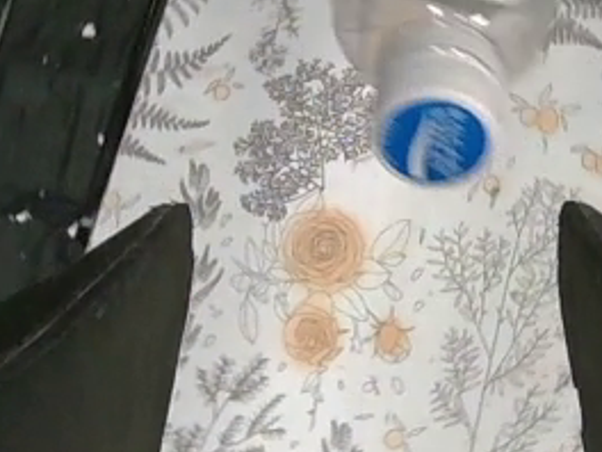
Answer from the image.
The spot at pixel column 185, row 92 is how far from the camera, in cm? 43.4 centimetres
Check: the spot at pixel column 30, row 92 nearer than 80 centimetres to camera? Yes
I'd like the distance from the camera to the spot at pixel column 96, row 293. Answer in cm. 10.7 centimetres
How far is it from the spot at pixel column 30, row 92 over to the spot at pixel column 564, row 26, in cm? 26.4 centimetres
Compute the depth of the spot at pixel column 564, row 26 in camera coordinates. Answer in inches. 17.1 inches
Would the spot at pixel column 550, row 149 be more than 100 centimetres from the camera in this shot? No
